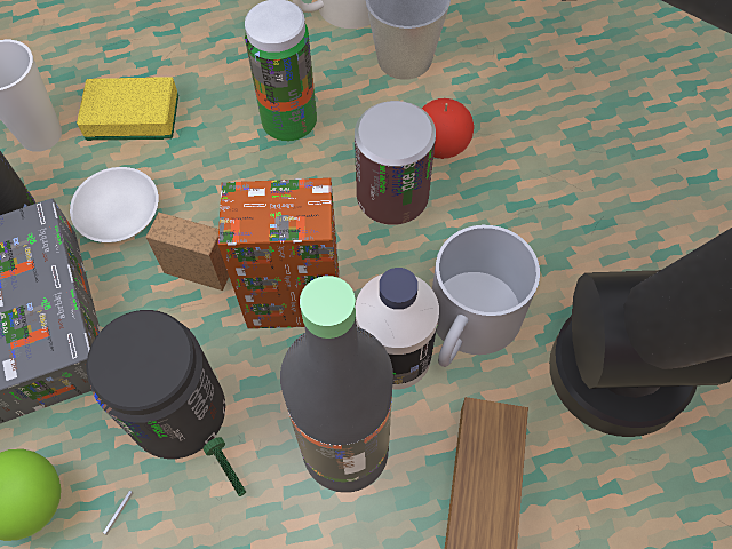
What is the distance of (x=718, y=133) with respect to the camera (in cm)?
84.4

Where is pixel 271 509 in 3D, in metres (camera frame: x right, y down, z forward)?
(-0.081, 0.201, 0.667)

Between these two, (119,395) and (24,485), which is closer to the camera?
(119,395)

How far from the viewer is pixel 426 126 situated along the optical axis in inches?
28.21

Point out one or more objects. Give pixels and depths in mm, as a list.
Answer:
- sponge (128, 109): 832 mm
- cup (406, 42): 821 mm
- mug (484, 285): 760 mm
- bowl (113, 205): 807 mm

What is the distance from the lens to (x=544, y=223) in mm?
796

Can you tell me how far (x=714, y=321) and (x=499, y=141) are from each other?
42.2cm

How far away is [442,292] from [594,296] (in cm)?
12.4

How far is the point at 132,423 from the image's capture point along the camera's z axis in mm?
590

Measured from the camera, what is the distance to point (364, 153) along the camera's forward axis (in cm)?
70.8

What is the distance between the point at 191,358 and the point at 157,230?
172mm

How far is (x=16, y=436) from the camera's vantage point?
698 millimetres

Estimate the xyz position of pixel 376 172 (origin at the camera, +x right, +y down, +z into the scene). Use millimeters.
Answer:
(10, -93, 717)

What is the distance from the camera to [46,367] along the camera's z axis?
658 millimetres

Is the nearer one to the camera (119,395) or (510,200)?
(119,395)

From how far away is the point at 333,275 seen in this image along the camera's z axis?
65.2 centimetres

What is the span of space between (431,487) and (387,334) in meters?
0.15
